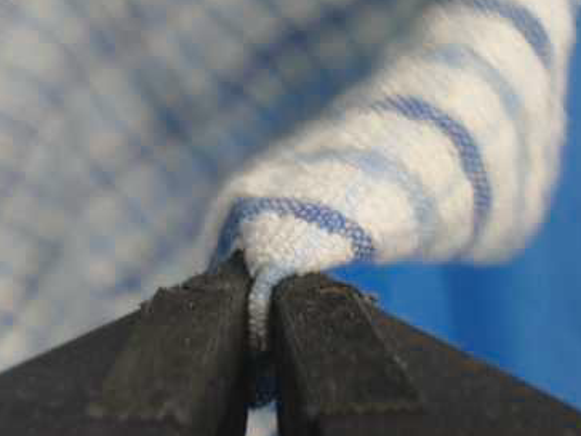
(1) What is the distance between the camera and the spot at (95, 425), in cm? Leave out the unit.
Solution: 9.1
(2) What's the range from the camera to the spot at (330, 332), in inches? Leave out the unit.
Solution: 4.6
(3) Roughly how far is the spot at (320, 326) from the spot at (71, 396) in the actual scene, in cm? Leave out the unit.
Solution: 3.5
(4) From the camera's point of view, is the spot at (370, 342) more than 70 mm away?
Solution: yes
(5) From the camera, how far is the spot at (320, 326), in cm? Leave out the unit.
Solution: 12.1
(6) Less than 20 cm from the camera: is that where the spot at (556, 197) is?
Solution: no
